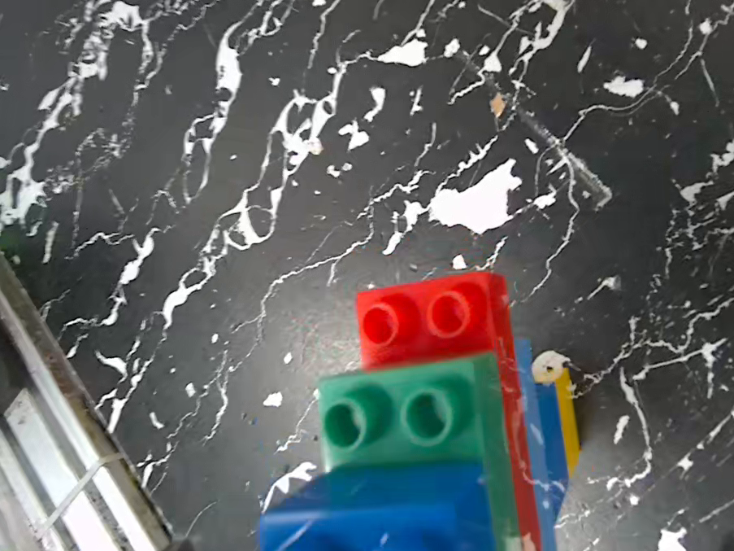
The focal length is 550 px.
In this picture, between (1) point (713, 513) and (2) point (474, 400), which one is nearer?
(2) point (474, 400)

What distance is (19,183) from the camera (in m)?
0.363

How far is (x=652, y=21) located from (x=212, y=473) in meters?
0.279

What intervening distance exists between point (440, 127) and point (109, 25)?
0.212 metres

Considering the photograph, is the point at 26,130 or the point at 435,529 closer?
the point at 435,529

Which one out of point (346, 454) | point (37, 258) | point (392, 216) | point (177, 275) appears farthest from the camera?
point (37, 258)

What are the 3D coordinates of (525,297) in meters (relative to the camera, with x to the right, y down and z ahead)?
(0.067, 0.009, 0.221)

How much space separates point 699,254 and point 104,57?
32.8cm

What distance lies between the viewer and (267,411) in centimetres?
27.8

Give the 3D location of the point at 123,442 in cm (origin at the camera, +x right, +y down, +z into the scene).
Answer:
(-12.3, 8.1, 31.8)

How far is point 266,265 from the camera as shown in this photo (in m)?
0.282

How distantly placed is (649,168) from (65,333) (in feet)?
1.038

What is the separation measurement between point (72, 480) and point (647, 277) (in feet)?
1.028

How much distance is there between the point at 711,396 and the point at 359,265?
0.157 metres

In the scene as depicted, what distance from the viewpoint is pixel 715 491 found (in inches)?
7.29

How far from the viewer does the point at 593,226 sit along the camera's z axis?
0.686ft

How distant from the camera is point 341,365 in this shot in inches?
10.25

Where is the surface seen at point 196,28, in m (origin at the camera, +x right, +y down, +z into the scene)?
(-0.087, -0.124, 0.310)

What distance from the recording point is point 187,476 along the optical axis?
298mm

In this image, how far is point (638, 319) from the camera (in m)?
0.200

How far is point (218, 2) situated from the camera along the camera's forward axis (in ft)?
0.996

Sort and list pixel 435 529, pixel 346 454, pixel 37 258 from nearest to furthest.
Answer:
pixel 435 529, pixel 346 454, pixel 37 258

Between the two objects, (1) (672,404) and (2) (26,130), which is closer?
(1) (672,404)
